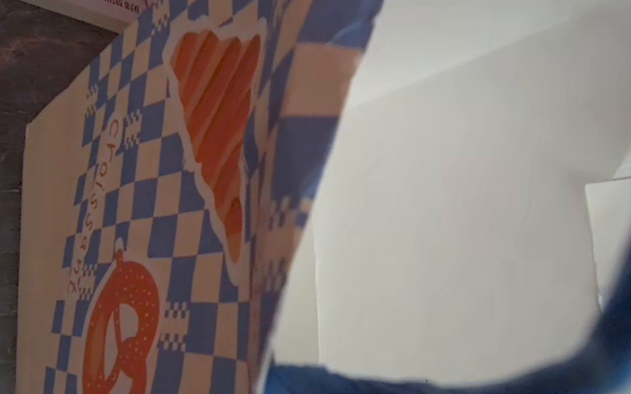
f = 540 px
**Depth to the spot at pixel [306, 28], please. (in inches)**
That's 3.3 in.

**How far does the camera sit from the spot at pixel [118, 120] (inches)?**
6.9 in or so.

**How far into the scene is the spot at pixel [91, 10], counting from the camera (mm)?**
Its depth is about 342 mm.

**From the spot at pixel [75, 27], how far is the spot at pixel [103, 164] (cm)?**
That's roughly 20.3 cm.

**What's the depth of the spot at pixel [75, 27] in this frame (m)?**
Maybe 0.342 m.

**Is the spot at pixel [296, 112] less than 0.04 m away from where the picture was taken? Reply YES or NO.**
NO.

